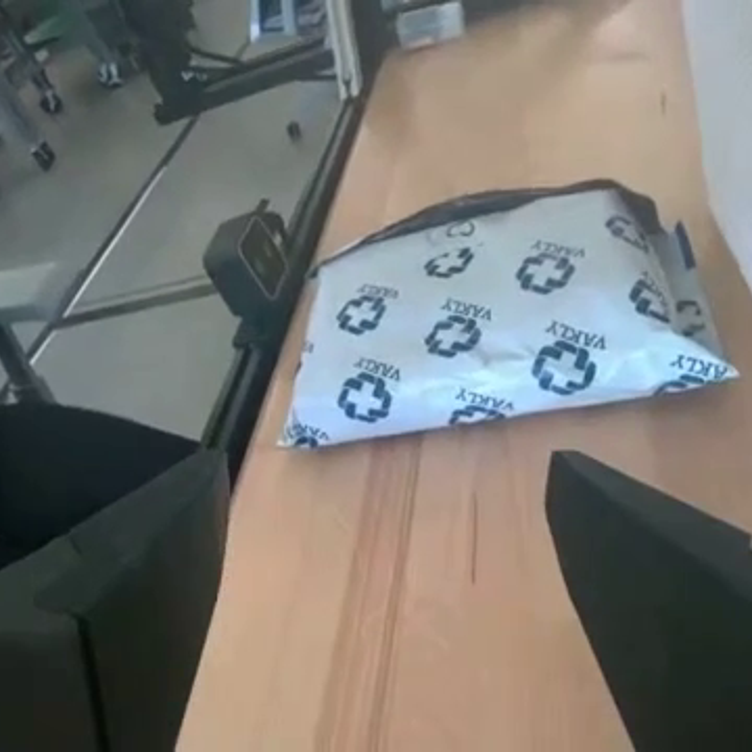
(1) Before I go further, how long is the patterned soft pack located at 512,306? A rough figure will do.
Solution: It's 18 centimeters long.
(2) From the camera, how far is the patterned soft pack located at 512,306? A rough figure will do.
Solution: Approximately 29 centimeters.
